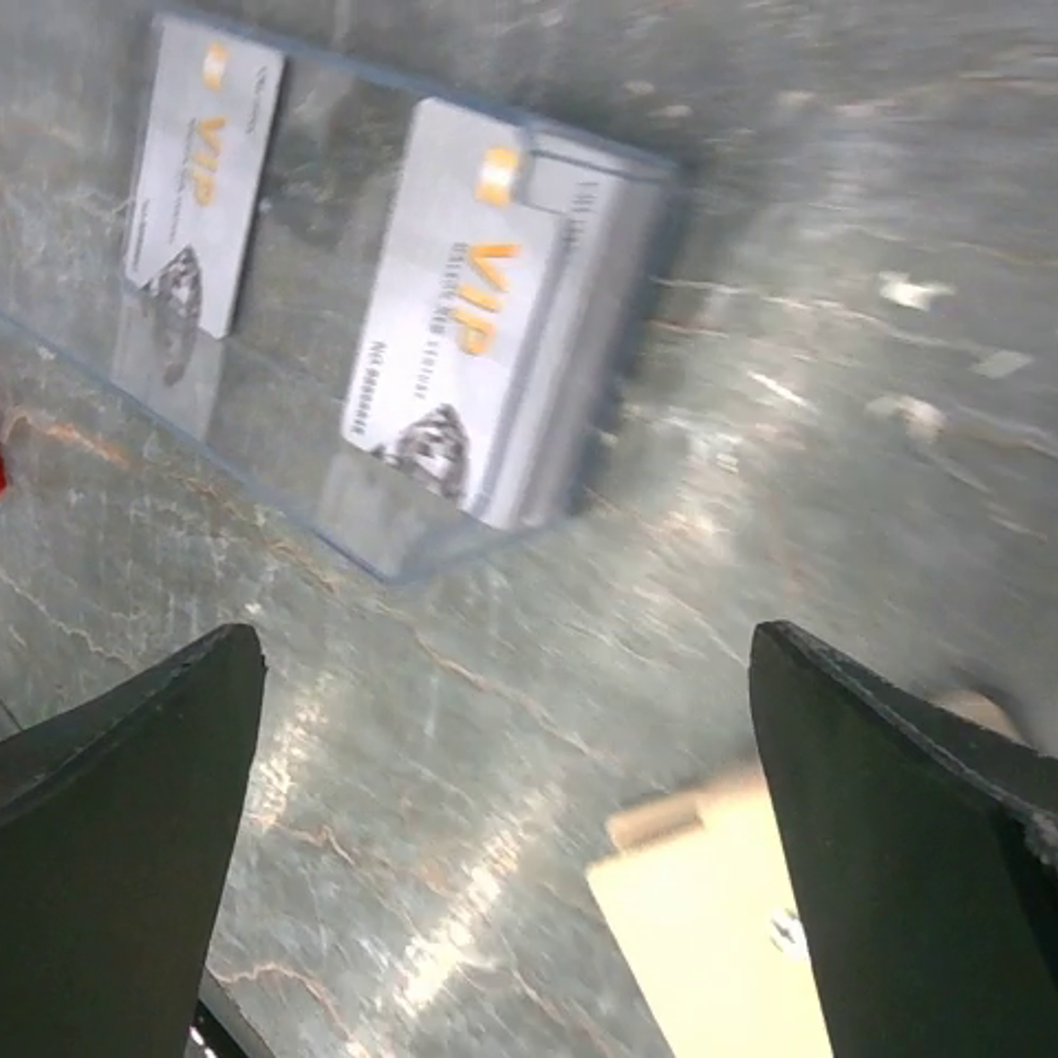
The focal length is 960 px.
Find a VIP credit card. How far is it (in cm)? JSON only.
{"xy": [468, 243], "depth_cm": 21.7}
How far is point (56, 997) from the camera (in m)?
0.082
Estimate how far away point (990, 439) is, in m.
0.184
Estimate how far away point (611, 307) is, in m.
0.220
